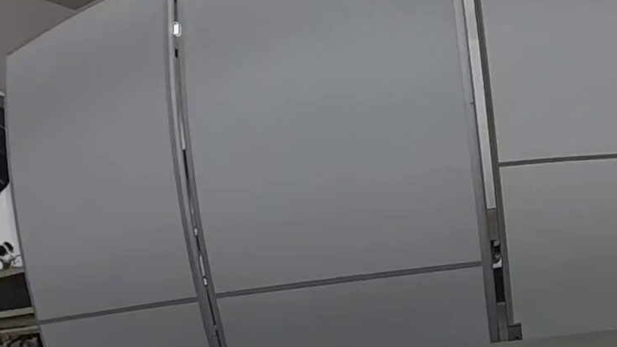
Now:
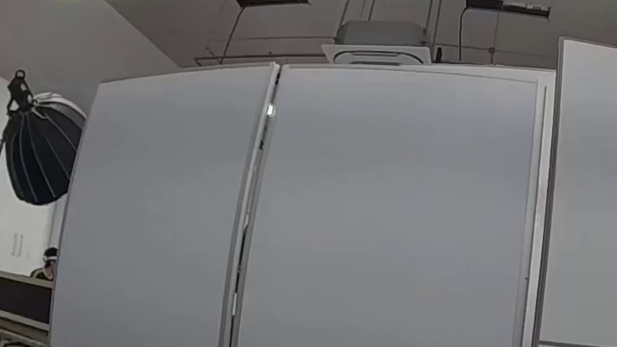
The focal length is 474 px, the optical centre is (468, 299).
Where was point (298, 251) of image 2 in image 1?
[238, 139]
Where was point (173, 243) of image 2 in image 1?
[118, 175]
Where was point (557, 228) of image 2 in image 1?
[493, 47]
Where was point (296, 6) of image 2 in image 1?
out of view
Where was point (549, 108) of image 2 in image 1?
out of view
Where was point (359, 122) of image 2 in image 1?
out of view
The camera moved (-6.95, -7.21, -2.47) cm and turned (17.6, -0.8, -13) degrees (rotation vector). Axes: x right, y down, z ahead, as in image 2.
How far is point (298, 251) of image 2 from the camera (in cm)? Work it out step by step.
Match in image 1: (238, 139)
Lens distortion: too large to triangulate
Depth by eye ≈ 155.0 cm
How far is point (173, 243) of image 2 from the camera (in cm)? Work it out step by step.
Match in image 1: (118, 175)
Lens distortion: too large to triangulate
Depth by eye ≈ 154.8 cm
